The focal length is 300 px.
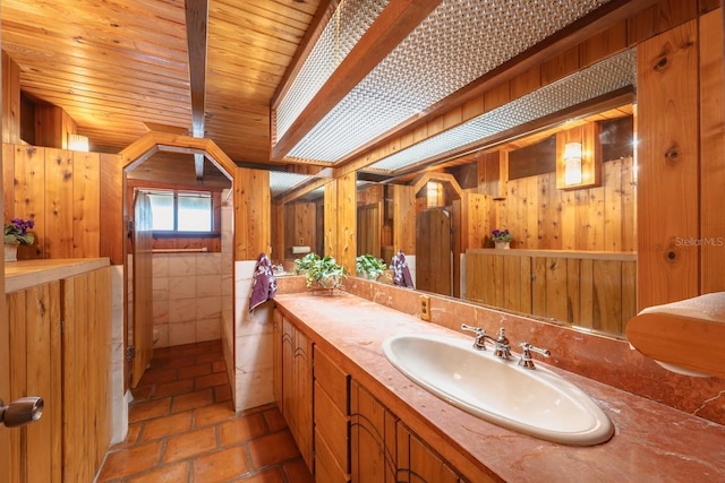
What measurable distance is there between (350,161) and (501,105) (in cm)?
135

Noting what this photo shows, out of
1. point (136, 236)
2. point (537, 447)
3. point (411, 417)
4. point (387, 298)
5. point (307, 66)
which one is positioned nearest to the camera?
point (537, 447)

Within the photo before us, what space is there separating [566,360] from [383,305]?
3.78 feet

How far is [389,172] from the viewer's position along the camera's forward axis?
7.02 ft

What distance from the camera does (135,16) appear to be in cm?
134

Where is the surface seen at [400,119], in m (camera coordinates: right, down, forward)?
(0.21, -0.67, 1.63)

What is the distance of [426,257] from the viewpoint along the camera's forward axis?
176cm

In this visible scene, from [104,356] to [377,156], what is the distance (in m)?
2.11

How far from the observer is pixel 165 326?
354 centimetres

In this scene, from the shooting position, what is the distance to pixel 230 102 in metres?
2.09

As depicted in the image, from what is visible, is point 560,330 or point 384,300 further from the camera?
point 384,300

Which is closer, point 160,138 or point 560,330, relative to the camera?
point 560,330

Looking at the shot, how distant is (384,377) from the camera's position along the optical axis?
100 centimetres

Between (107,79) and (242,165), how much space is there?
1593mm

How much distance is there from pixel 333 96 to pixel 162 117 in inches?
74.4

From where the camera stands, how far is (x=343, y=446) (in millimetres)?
1212

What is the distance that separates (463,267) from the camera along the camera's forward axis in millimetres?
1504

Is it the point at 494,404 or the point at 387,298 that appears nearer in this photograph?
the point at 494,404

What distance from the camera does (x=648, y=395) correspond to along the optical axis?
2.76 ft

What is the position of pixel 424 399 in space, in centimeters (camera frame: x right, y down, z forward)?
(18, 45, 86)

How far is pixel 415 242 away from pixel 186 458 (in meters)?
1.90

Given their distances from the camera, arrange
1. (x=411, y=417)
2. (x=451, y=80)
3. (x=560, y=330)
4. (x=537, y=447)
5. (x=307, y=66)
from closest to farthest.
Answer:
(x=537, y=447) < (x=411, y=417) < (x=560, y=330) < (x=451, y=80) < (x=307, y=66)

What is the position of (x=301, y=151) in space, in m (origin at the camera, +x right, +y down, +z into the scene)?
(-0.44, -0.65, 2.16)
